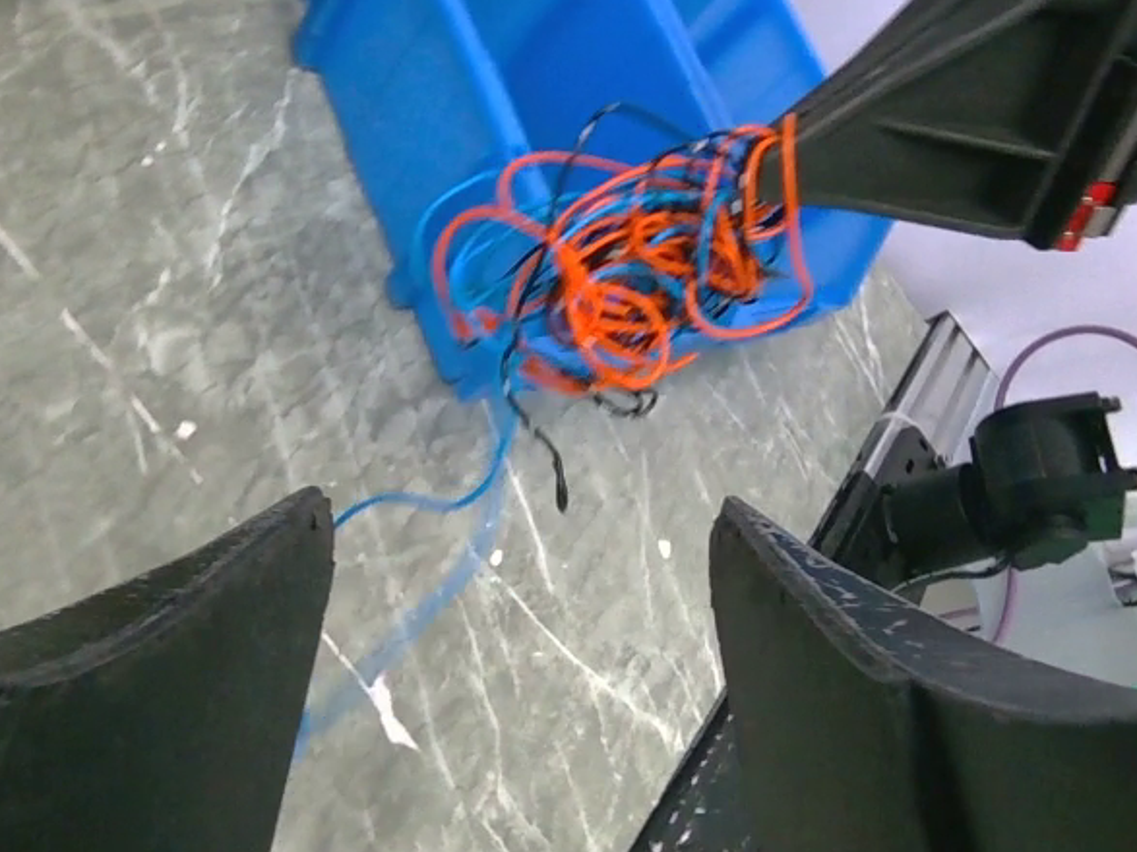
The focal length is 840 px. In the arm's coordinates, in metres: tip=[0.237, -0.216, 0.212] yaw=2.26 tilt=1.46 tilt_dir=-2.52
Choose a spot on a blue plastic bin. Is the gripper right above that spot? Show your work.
Blue plastic bin: pixel (469, 39)
Where the gripper would land: (217, 705)
Offset right in the picture ≈ 0.012 m
Offset up in the picture ≈ 0.233 m
Picture right, in the arm's axes = (cos(yaw), sin(yaw)) = (cos(2.26), sin(2.26)) = (-0.636, 0.772)
Picture up, in the arm's axes = (-sin(yaw), cos(yaw)) = (-0.772, -0.636)
Move = offset right · picture right + offset up · picture up = 0.012 · (-0.636, 0.772) + 0.233 · (-0.772, -0.636) = (-0.188, -0.139) m
Goal = tip + move = (0.237, -0.216) + (-0.188, -0.139) = (0.049, -0.355) m
Distance to move = √((-0.188)² + (-0.139)²) = 0.234 m
Lined up (within 0.02 m)? 0.234 ≥ 0.02, so no
